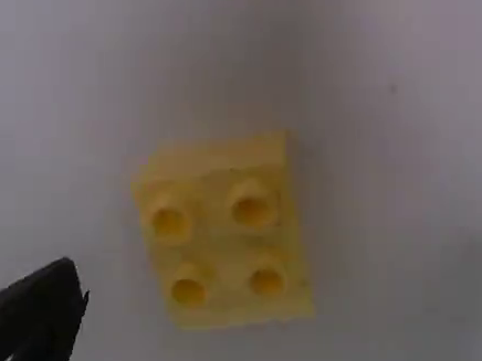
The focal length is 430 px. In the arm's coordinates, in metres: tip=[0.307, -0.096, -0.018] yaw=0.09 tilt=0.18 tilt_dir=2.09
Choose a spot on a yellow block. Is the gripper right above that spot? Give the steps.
Yellow block: at (228, 236)
Where the gripper would land: (292, 280)
Error right in the image ≈ -0.013 m
Error up in the image ≈ 0.013 m
Image right, in the arm's axes = (cos(yaw), sin(yaw)) = (cos(0.09), sin(0.09)) = (0.996, 0.090)
Image up, in the arm's axes = (-sin(yaw), cos(yaw)) = (-0.090, 0.996)
Move = error right · image right + error up · image up = -0.013 · (0.996, 0.090) + 0.013 · (-0.090, 0.996) = (-0.014, 0.012) m
New position = tip + move = (0.307, -0.096) + (-0.014, 0.012) = (0.293, -0.084) m
Length of the move = √((-0.014)² + 0.012²) = 0.018 m
Lined up (within 0.02 m)? 0.018 < 0.02, so yes
